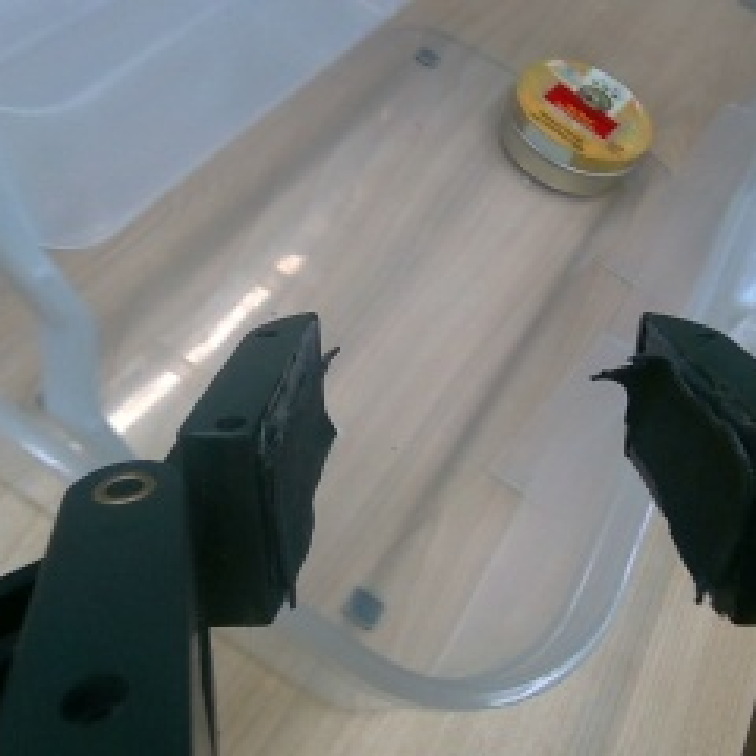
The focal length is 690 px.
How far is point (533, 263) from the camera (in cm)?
30.2
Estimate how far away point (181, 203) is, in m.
0.274
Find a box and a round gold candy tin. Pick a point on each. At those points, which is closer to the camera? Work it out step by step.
Box: at (83, 181), depth: about 26.8 cm
Round gold candy tin: at (574, 118), depth: about 31.6 cm
Comparison: 26.8 < 31.6
Answer: box
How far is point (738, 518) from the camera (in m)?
0.081
